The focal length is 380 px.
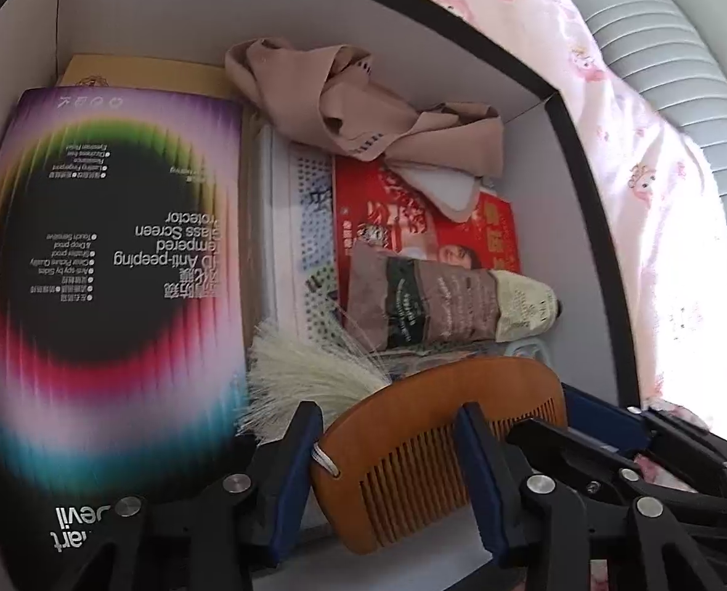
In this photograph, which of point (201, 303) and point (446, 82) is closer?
point (201, 303)

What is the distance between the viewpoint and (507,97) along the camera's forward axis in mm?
212

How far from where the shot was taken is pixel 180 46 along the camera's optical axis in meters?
0.141

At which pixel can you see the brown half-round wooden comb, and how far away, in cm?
(432, 444), 11.6 cm

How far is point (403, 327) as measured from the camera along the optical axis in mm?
151

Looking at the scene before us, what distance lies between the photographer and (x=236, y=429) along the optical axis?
11.6 centimetres

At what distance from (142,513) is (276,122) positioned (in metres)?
0.144

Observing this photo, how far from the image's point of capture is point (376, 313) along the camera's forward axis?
0.147 m

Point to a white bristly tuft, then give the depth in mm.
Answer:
(303, 383), 131 mm

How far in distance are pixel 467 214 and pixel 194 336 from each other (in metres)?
0.158

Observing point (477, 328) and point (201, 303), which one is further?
point (477, 328)

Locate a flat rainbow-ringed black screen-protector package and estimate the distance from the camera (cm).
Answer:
[106,309], 10.1 cm

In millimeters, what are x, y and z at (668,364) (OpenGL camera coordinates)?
(345, -73, -322)

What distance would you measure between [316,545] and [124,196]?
0.145 meters

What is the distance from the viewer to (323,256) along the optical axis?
6.23 inches

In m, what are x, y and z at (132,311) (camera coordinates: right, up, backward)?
(-0.074, -0.004, -0.106)

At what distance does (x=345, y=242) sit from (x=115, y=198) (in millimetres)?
97

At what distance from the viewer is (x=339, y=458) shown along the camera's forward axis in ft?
0.341

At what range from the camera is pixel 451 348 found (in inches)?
6.72

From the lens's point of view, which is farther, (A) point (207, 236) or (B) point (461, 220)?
(B) point (461, 220)
